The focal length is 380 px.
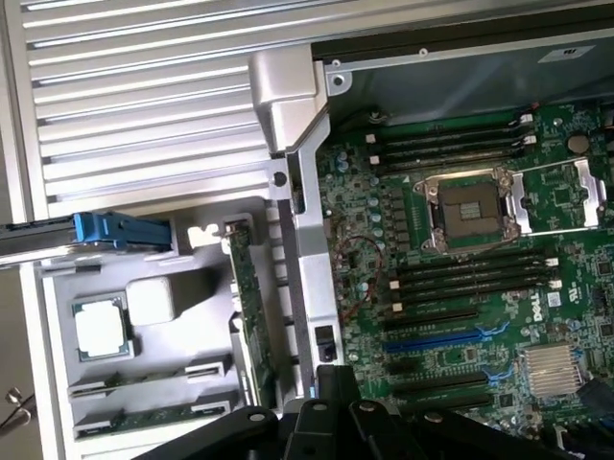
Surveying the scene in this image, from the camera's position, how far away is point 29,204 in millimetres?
384

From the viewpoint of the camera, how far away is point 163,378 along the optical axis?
0.361 metres

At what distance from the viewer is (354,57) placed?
0.702ft

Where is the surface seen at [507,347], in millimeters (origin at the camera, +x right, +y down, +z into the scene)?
(192, 108, 356)

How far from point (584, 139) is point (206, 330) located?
410 millimetres

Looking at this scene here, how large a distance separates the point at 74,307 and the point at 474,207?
396mm

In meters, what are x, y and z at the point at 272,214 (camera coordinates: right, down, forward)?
(-0.033, -0.020, 0.375)

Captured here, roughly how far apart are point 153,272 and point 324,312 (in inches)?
9.02

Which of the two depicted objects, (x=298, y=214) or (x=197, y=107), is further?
(x=197, y=107)

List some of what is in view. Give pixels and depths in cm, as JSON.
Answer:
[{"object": "grey tray", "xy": [207, 322], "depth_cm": 36.8}, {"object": "ram", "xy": [177, 414], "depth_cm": 35.8}]

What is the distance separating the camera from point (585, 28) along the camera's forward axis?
211 millimetres

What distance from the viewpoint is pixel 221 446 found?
8.8 centimetres

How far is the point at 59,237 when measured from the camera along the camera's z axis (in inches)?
8.92

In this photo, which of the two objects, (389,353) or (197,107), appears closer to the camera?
(389,353)

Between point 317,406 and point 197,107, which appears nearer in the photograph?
point 317,406

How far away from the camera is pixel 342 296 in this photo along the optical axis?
35.5 centimetres

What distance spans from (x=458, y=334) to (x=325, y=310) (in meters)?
0.201

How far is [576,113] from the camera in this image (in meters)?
0.366
